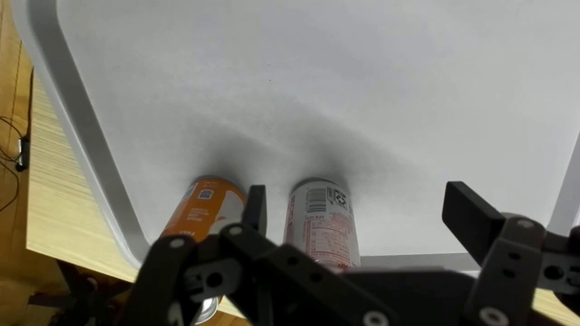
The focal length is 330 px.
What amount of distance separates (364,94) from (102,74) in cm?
19.8

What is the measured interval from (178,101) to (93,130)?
0.250 feet

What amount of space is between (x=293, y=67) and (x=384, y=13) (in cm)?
7.0

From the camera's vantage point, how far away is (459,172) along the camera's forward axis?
0.272 metres

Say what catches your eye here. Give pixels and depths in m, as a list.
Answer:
- orange can (206, 205): 0.249 m
- tray (408, 91): 0.243 m
- silver can (319, 222): 0.233 m

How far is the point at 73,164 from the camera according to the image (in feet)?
0.966

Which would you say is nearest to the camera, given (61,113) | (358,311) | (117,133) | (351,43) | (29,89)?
(358,311)

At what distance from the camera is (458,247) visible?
310mm

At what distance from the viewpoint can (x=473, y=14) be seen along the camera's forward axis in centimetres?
21.6

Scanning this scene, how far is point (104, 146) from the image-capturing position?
0.279 m

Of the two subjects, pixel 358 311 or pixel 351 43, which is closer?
pixel 358 311

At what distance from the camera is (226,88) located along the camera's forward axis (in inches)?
9.88

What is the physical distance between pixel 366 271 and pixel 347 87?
0.170 m

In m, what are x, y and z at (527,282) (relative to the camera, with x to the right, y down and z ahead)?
(0.059, 0.030, 0.084)

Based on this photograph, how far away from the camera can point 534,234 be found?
0.112 m

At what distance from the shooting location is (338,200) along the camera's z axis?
0.261 m

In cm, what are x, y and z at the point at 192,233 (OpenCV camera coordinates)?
(-6.6, 4.7, 22.1)
